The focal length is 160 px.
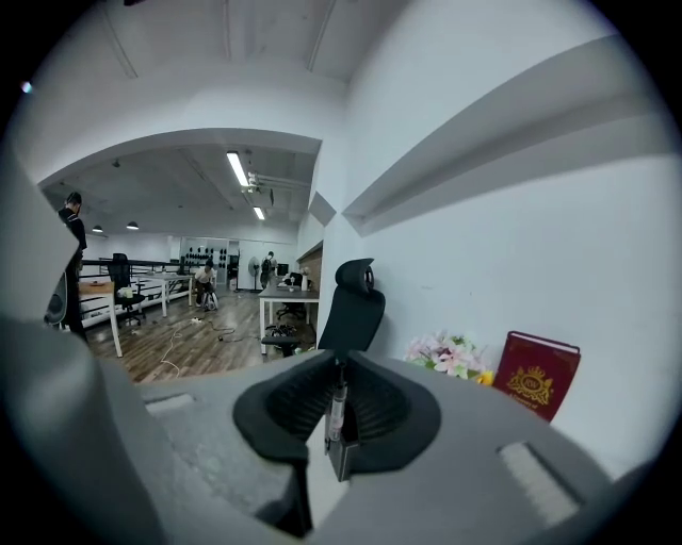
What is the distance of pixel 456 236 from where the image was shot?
44.1 centimetres

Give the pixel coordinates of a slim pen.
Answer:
[336, 410]

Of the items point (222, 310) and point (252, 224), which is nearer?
point (222, 310)

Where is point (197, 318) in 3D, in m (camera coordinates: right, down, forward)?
(-2.656, 0.859, 2.303)

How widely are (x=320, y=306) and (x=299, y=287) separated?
3.770 feet

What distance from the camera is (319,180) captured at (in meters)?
1.005

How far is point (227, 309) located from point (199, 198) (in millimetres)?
3647

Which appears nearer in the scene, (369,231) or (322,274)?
(369,231)

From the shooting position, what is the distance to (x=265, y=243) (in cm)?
447.6

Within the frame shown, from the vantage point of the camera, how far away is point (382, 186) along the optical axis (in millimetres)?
672

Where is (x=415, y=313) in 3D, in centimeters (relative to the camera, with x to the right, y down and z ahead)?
(28.6, 16.4, 59.4)

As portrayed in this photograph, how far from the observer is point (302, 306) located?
3.502 m

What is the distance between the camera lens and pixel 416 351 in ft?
1.198

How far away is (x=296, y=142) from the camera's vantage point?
1104 millimetres

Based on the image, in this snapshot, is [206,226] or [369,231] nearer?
[369,231]

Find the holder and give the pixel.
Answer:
(341, 461)

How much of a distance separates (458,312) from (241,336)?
2.635 m

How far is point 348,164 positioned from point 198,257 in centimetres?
534.3

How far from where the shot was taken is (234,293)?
4.247 meters
